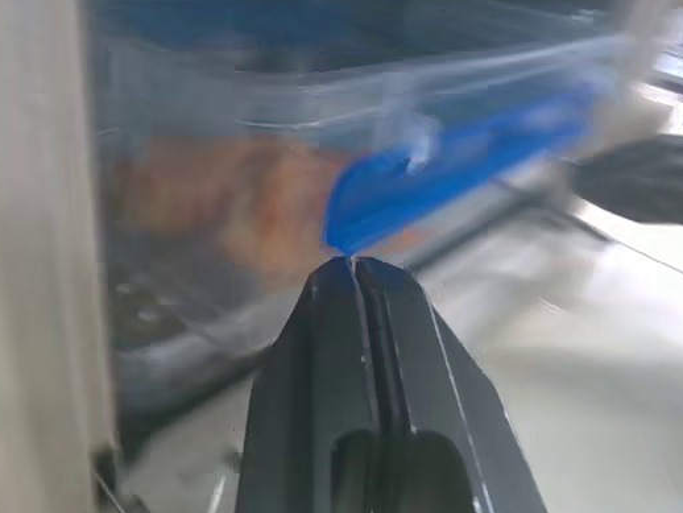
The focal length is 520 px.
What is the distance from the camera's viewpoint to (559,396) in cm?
20.7

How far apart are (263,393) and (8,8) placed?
0.200ft

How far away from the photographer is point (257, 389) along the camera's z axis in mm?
69

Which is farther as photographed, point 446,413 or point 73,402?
point 73,402

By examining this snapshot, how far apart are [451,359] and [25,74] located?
70 millimetres

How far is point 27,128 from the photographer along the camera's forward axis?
0.072 meters

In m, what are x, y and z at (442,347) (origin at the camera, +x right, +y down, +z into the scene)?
(0.013, 0.012, 0.070)

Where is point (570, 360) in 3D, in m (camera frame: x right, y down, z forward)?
(0.096, 0.044, 0.224)

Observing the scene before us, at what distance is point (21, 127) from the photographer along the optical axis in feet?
0.237

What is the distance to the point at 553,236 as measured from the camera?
0.291m

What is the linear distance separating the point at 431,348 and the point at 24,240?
6.4 cm

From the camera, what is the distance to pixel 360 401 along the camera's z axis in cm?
6.1

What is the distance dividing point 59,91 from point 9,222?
0.072 feet

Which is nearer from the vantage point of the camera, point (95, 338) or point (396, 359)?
point (396, 359)

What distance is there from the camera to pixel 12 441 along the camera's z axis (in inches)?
4.08

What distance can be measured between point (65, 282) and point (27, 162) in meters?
0.022

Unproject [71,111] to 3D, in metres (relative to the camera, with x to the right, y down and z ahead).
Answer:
(-0.040, -0.022, 0.075)

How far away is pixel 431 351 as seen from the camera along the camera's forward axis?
0.224 ft

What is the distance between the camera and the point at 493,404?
0.066m

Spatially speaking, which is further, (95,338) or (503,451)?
(95,338)

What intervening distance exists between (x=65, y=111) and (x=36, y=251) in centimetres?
2.3
